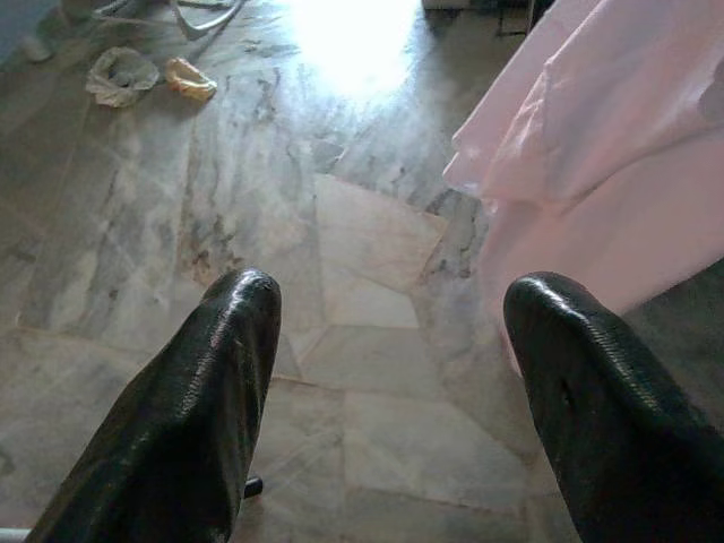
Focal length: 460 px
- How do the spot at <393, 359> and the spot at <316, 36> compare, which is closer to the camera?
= spot at <393, 359>
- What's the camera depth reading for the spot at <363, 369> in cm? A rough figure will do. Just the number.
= 75
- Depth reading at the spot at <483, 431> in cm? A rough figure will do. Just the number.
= 69
